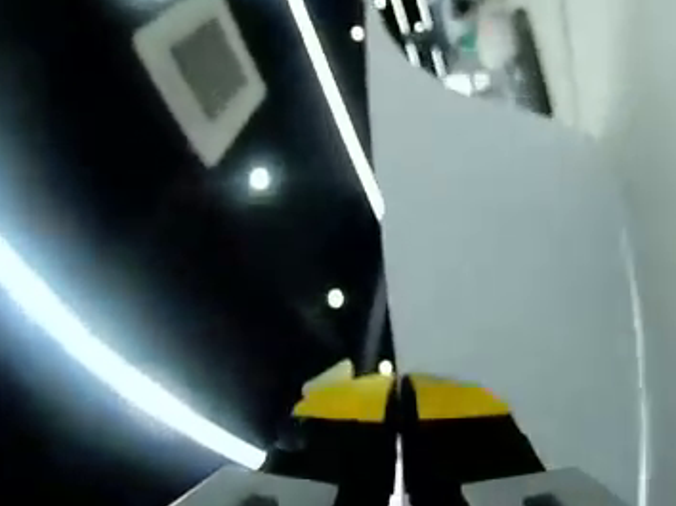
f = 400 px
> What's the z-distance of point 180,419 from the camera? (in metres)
About 2.095 metres from the camera.
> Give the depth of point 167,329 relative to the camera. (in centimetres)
That's 235.5 centimetres.
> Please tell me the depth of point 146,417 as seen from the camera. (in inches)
I'd estimate 84.8 inches.
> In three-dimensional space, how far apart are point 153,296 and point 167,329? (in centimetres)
It comes to 22.9 centimetres.
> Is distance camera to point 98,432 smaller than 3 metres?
yes
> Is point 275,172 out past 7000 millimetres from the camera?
no
